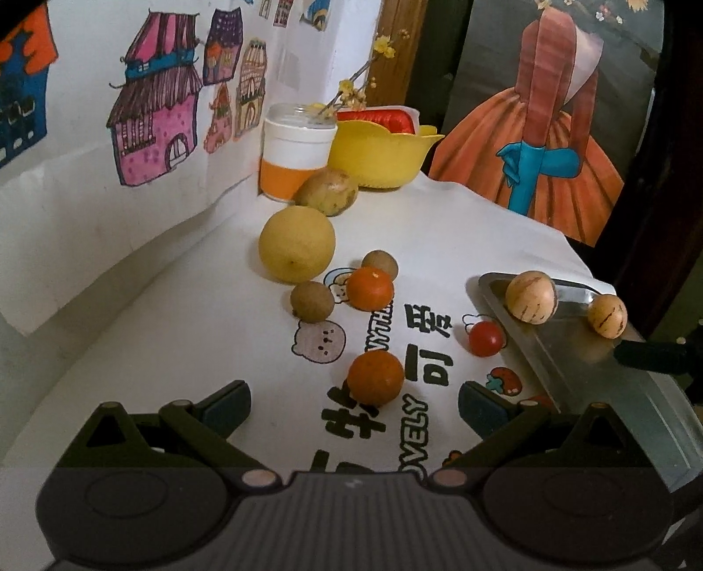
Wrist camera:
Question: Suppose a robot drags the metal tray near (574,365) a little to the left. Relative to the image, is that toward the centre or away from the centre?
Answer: Toward the centre.

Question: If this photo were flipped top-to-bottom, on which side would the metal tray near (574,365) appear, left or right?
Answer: Right.

